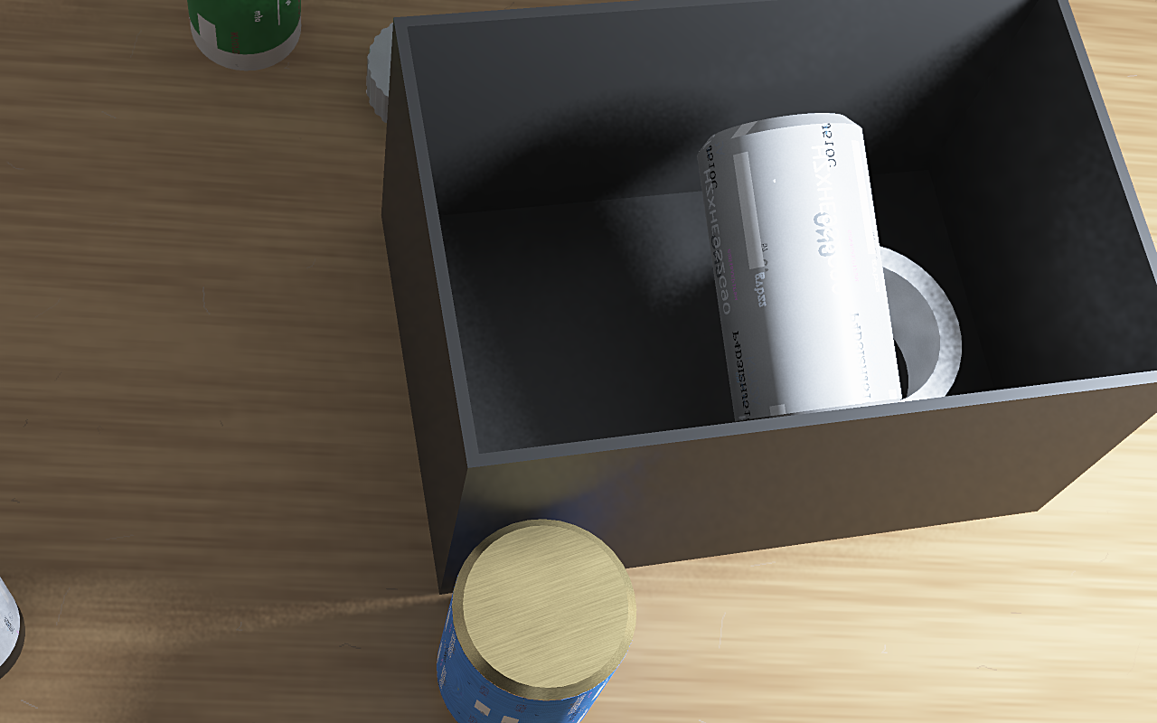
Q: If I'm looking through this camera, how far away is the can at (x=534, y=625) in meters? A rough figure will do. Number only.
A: 0.65
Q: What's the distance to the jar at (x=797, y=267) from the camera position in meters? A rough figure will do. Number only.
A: 0.70
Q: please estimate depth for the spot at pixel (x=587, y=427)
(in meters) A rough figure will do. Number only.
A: 0.81
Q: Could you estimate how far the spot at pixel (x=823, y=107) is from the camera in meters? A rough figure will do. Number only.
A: 0.81
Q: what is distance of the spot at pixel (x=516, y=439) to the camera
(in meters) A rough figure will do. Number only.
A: 0.80
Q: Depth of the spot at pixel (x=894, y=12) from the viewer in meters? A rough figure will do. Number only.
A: 0.74
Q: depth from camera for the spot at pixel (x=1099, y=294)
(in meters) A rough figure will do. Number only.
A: 0.73
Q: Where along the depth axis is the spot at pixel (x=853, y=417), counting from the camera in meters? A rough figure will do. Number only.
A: 0.64
